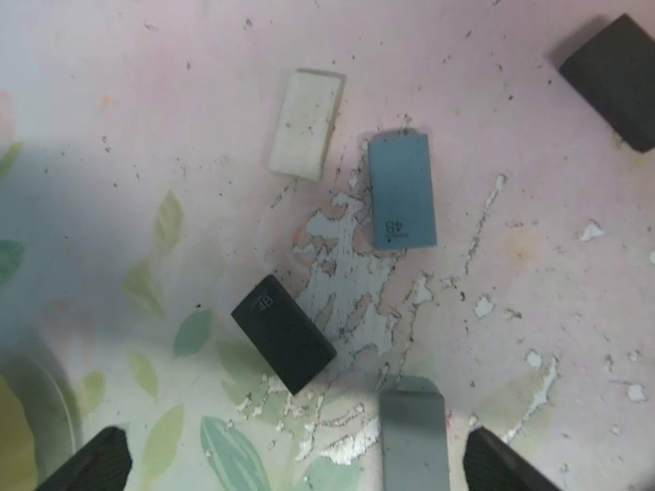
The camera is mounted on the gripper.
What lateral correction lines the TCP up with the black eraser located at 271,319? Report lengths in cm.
left: 1.2
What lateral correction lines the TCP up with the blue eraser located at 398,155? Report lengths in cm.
right: 4.1
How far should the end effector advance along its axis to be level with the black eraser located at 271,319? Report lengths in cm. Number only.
5.8
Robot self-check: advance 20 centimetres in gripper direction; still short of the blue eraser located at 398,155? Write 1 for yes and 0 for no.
0
